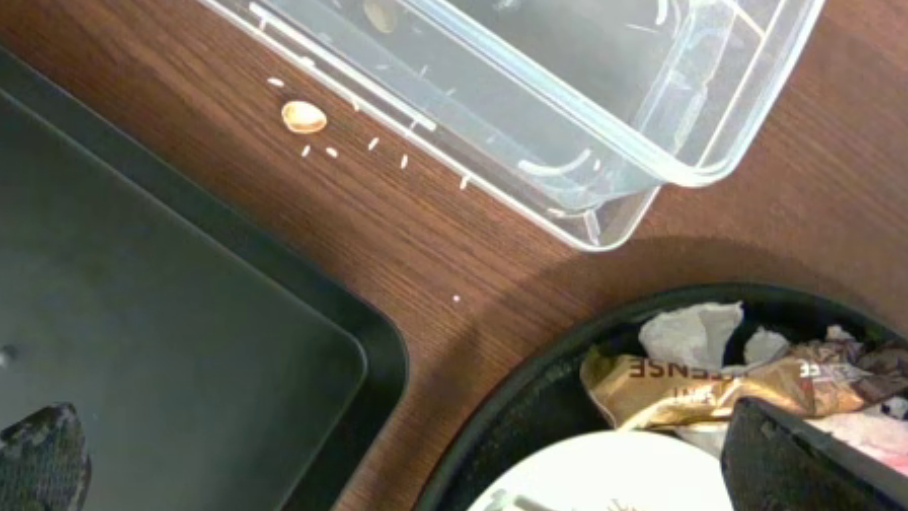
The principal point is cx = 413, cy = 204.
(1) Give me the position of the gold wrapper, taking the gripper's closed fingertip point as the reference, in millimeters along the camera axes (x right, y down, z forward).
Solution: (183, 42, 189)
